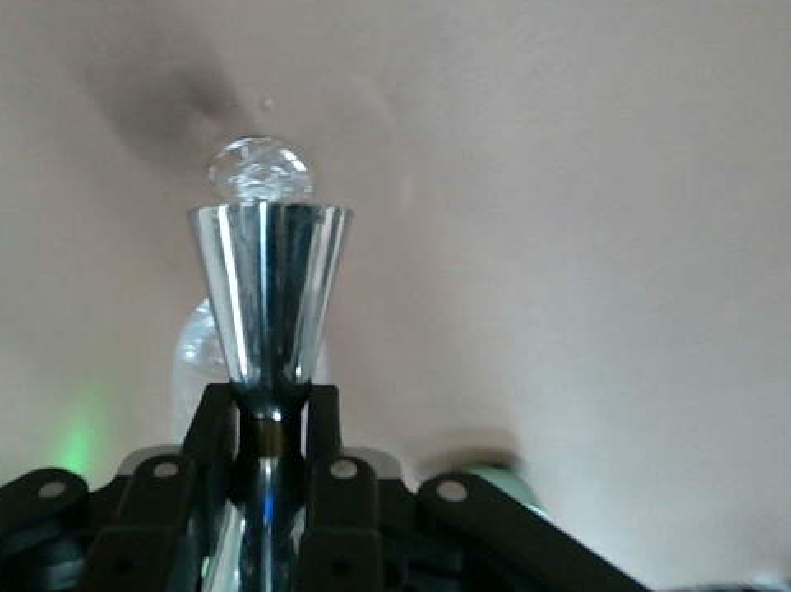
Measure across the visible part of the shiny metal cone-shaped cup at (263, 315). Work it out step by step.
Real size ≈ 5.0 cm
Edge pixels: (256, 417), (272, 203)
Apparent size = √((272 − 256)² + (417 − 203)²) = 215 px
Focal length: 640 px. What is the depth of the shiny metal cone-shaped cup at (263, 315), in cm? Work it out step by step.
Depth = focal length × real size / apparent size = 640 × 5.0 / 215 = 14.9 cm
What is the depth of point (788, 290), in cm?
51.5
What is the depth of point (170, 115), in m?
0.385
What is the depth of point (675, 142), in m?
0.403
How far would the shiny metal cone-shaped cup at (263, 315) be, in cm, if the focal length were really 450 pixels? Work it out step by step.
Depth = focal length × real size / apparent size = 450 × 5.0 / 215 = 10.5 cm
